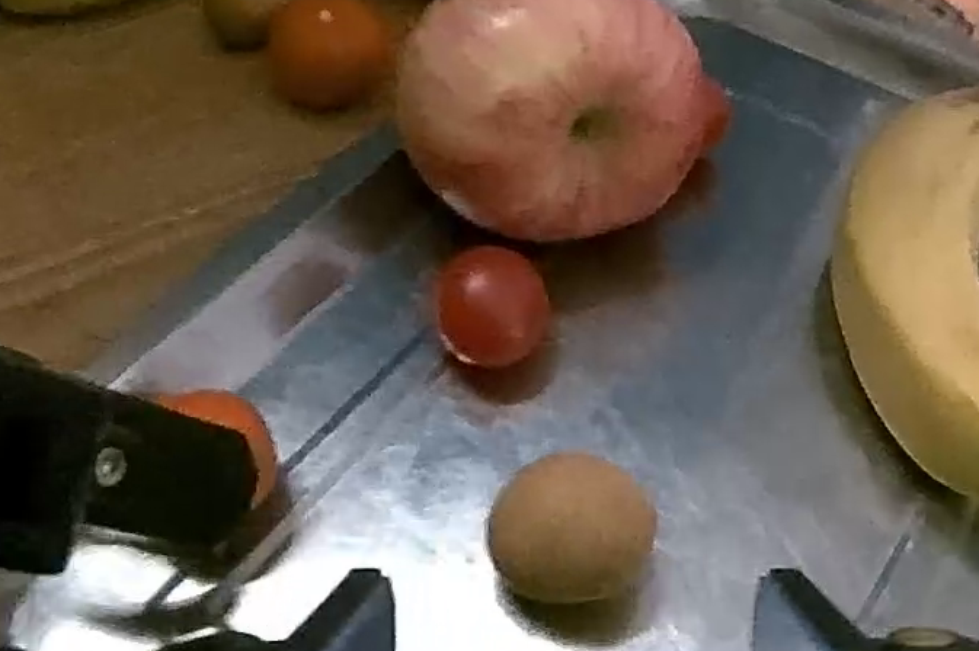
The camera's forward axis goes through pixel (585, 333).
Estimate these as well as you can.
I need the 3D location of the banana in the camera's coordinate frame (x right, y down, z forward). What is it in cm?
[7.5, -0.9, 21.0]
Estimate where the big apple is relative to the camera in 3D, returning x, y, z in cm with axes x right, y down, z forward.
[-0.3, -4.7, 21.0]
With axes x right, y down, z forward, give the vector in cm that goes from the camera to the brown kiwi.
[0.0, 3.1, 17.7]
